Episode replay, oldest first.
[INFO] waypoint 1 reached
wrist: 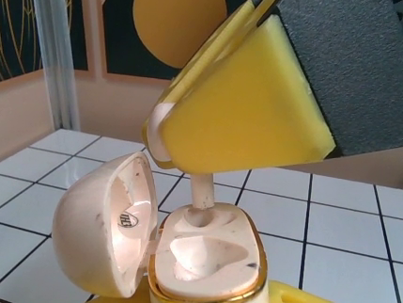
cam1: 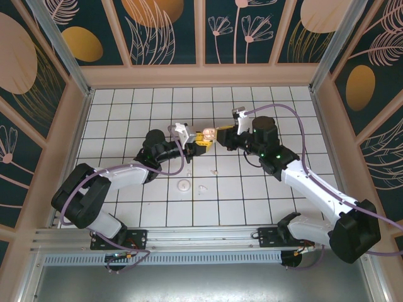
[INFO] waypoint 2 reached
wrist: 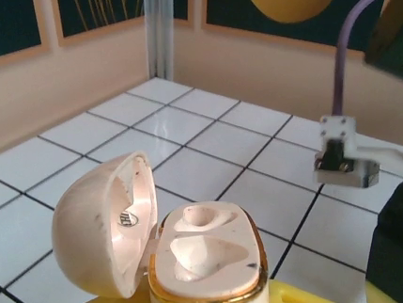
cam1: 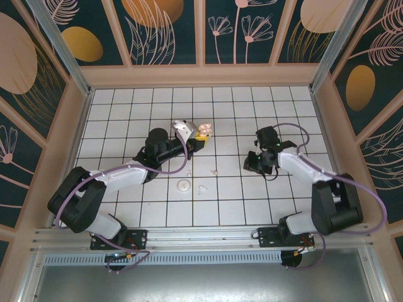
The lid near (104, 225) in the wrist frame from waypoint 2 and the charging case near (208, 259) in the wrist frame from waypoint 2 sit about 2.5 centimeters from each other.
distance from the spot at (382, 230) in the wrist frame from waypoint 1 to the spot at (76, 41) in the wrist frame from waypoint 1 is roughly 64.0 centimeters
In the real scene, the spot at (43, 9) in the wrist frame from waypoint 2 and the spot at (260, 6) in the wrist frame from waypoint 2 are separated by 36.2 centimeters, point to point.
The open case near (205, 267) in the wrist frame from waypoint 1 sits 7.3 centimeters from the camera.
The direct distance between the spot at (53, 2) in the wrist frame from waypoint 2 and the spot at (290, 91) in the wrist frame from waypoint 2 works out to 43.1 centimeters.
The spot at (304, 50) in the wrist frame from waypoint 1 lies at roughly 8.2 centimeters from the camera.
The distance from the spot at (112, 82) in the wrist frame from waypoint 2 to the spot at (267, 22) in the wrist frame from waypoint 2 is 31.4 centimeters.
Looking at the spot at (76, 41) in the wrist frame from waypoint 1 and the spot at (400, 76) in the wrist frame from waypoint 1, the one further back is the spot at (76, 41) in the wrist frame from waypoint 1.
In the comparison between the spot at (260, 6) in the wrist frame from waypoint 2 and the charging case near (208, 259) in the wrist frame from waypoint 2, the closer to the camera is the charging case near (208, 259) in the wrist frame from waypoint 2.
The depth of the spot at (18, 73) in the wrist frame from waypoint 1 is 68.7 centimeters.
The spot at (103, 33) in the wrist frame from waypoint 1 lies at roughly 72.2 centimeters from the camera.
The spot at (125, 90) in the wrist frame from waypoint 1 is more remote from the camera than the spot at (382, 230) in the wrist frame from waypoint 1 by 26.7 centimeters.
